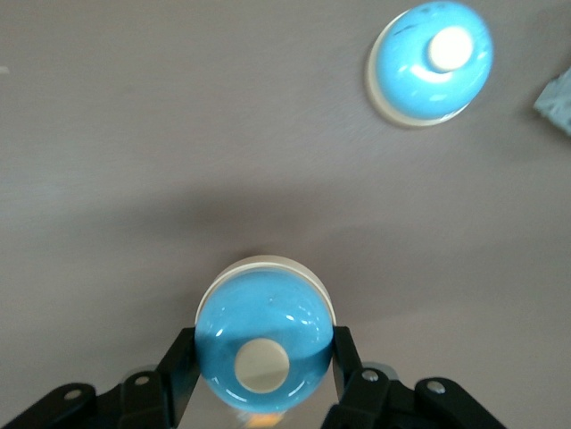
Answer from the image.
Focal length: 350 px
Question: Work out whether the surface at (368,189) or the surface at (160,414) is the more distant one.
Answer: Probably the surface at (368,189).

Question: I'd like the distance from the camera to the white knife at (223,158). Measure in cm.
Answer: There isn't a white knife in this view.

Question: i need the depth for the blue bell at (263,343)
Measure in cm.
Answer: Looks like 12.4 centimeters.

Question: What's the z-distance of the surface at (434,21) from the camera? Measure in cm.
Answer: It's 16.7 centimeters away.

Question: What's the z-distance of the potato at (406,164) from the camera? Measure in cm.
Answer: The camera can't see the potato from here.

